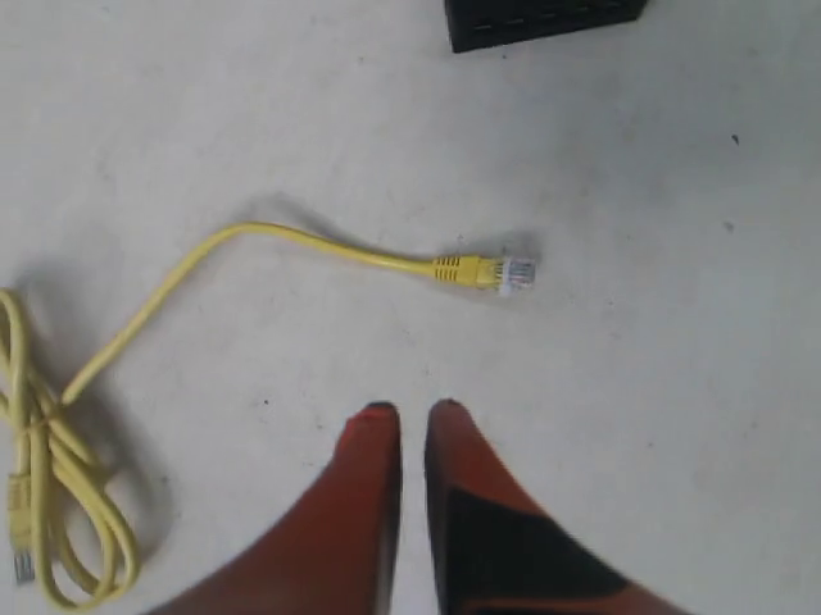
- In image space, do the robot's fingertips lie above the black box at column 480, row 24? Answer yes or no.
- No.
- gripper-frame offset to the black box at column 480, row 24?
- Right: 1.1 inches, up: 3.1 inches, forward: 7.2 inches.
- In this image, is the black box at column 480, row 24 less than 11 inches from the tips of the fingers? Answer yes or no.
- Yes.
